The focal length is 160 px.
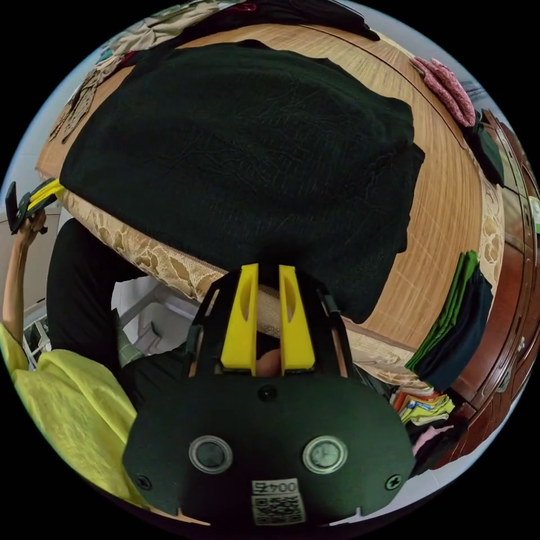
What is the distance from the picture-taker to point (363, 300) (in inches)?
6.98

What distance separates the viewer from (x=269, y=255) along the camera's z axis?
171mm

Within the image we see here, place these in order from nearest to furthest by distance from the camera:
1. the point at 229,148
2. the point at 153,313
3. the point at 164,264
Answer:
the point at 229,148, the point at 164,264, the point at 153,313

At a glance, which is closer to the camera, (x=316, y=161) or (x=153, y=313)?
(x=316, y=161)

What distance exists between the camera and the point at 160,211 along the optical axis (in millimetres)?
150

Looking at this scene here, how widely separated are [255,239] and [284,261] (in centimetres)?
4.1

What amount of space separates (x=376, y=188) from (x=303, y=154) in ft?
0.321

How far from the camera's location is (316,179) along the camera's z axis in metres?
0.150

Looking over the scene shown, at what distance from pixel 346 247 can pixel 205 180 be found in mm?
178

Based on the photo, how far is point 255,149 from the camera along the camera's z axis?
0.139m

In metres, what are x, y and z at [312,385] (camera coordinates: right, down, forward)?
(0.014, 0.039, 0.046)

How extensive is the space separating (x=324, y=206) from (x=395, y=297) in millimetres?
201

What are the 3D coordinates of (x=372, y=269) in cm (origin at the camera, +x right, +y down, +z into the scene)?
(12.2, -0.6, 16.8)

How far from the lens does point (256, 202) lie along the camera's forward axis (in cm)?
15.5

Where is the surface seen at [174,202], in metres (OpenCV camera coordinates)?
(-0.112, -0.082, 0.149)

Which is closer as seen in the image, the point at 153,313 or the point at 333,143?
the point at 333,143

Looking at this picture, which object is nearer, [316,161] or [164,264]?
[316,161]

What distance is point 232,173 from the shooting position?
0.146 metres

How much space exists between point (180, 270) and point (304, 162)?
20.1 cm

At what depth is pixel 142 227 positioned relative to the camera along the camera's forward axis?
0.498 feet

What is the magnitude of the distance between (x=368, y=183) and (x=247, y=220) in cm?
15.3

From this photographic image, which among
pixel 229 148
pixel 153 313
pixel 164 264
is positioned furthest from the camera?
pixel 153 313

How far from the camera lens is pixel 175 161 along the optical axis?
13.6 cm
